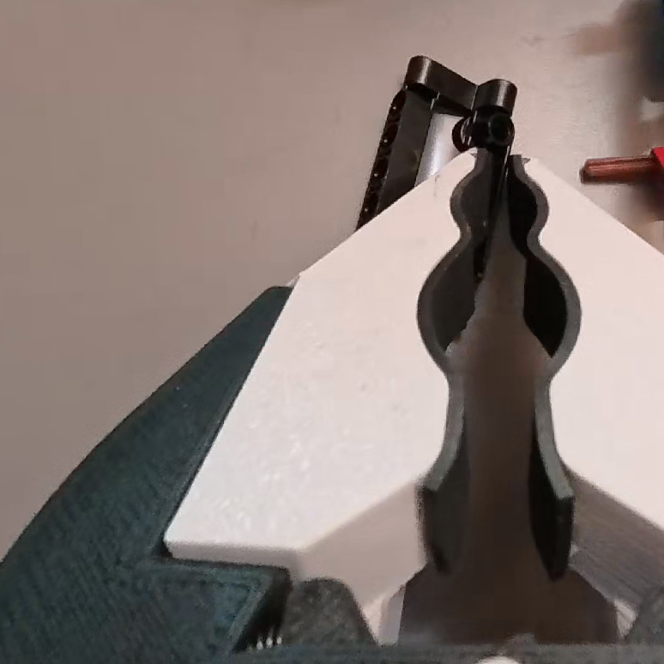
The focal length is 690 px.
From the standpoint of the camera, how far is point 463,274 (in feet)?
0.336

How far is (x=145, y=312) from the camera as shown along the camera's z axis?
0.504 feet

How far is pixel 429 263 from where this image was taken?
9.8cm

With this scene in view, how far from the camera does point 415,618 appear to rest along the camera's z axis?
5.55 inches

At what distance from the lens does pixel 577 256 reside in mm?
95

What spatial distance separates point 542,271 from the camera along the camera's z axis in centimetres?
9.7

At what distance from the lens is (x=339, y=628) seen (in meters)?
0.063
